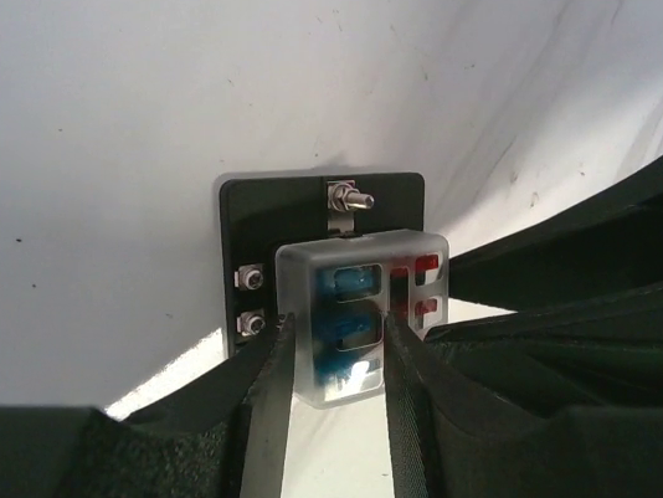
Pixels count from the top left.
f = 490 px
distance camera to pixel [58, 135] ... 4.8 in
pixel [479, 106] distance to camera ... 8.4 in
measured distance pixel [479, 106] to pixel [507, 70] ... 1.0 in
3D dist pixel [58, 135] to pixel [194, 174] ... 1.4 in
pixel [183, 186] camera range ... 5.6 in
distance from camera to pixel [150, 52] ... 5.2 in
